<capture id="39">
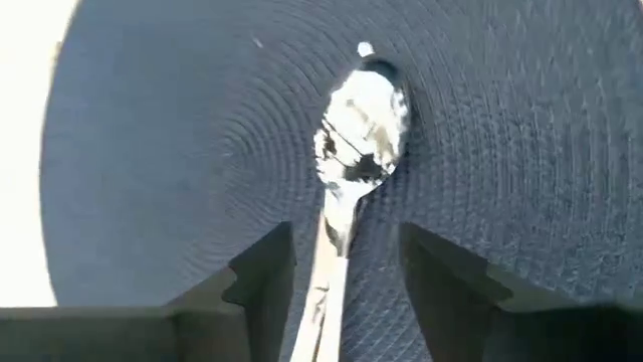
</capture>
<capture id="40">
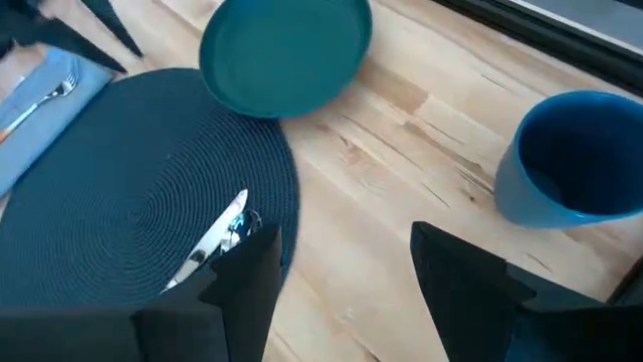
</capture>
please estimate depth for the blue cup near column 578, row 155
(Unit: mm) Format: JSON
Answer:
{"answer_mm": 247}
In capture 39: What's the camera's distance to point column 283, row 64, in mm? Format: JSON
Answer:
{"answer_mm": 174}
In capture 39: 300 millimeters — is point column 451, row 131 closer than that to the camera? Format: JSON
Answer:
{"answer": true}
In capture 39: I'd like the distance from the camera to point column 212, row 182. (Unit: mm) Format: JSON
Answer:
{"answer_mm": 193}
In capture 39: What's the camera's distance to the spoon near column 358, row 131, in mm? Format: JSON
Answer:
{"answer_mm": 138}
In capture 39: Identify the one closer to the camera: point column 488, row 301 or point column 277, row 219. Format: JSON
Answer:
{"answer": "point column 488, row 301"}
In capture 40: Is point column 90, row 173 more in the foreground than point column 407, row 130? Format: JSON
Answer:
{"answer": false}
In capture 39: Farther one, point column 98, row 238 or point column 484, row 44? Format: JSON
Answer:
{"answer": "point column 98, row 238"}
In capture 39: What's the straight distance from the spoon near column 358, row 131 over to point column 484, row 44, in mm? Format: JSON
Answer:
{"answer_mm": 62}
